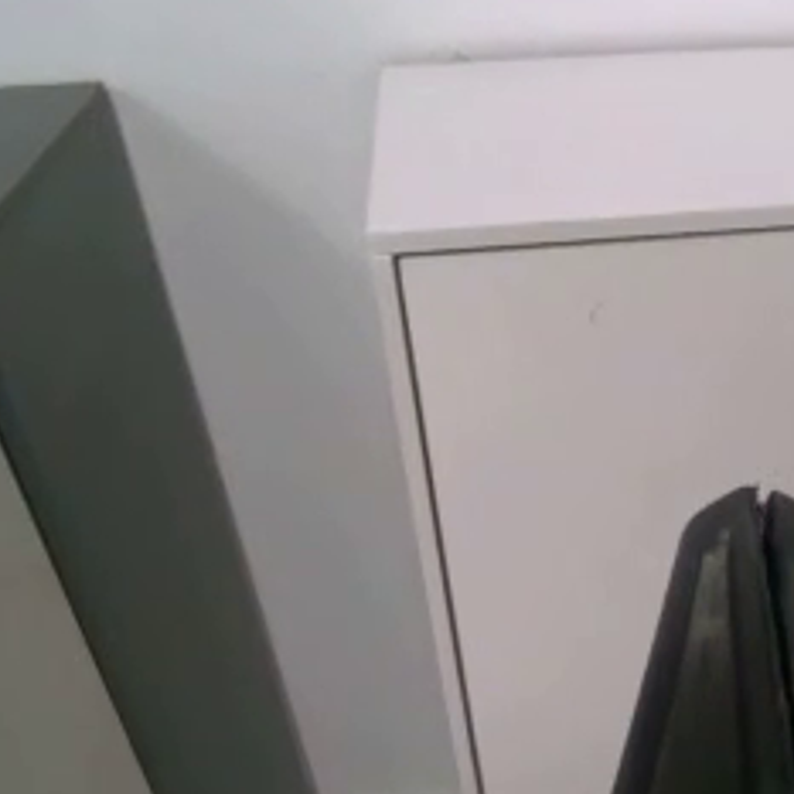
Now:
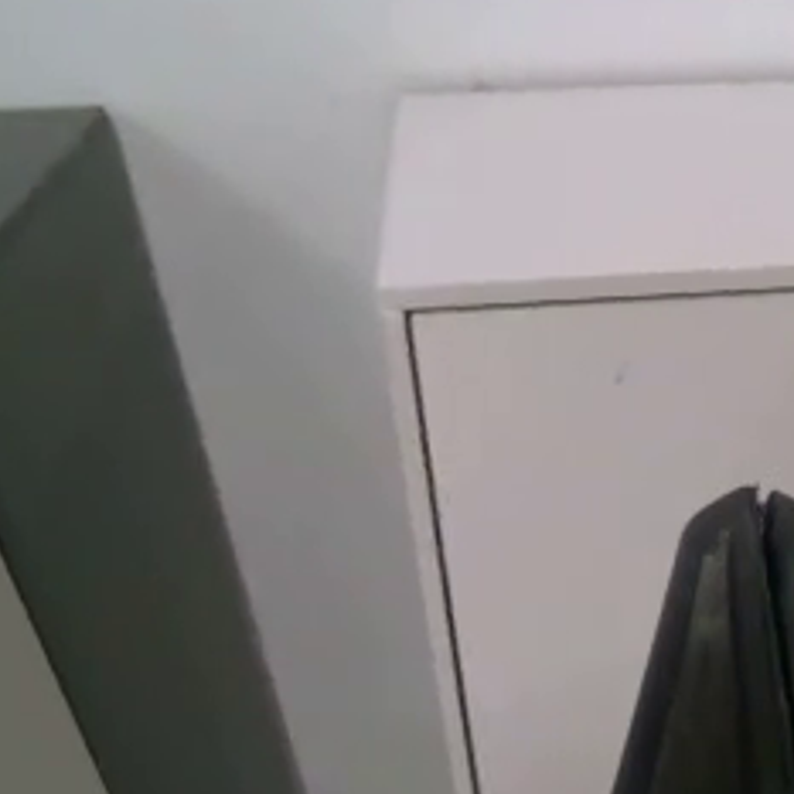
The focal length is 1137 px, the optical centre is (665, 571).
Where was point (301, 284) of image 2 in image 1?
[292, 252]
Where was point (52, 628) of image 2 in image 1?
[70, 566]
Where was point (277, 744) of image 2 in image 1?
[277, 702]
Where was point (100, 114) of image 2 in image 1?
[99, 89]
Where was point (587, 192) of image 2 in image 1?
[561, 149]
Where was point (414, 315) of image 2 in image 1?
[401, 259]
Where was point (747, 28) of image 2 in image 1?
out of view
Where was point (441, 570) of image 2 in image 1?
[432, 505]
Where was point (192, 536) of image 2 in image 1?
[193, 495]
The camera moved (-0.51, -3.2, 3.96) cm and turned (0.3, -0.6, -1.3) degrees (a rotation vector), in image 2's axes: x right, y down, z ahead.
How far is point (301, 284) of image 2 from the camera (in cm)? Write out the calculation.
Same point in image 1: (292, 252)
Lens distortion: small
Corrected for the turn = (292, 252) rotated by (-0.3, 0.6, 1.3) degrees = (313, 251)
Shift in y = 251 - 284 = -33 px
Pixels from centre = 251 - 571 = -320 px
Depth = (focal length · move down - pixels from centre · move ahead) / shift = (1137 · (-3.2) - (-320) · 3.96) / (-33) = (-3638.4 - (-1267.2)) / (-33) = -2371.2 / (-33) = 71.9 cm
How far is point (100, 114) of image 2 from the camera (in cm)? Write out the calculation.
Same point in image 1: (99, 89)
Lens distortion: small
Corrected for the turn = (99, 89) rotated by (-0.3, 0.6, 1.3) degrees = (126, 86)
Shift in y = 86 - 114 = -28 px
Pixels from centre = 86 - 571 = -485 px
Depth = (focal length · move down - pixels from centre · move ahead) / shift = (1137 · (-3.2) - (-485) · 3.96) / (-28) = (-3638.4 - (-1920.6)) / (-28) = -1717.8 / (-28) = 61.4 cm
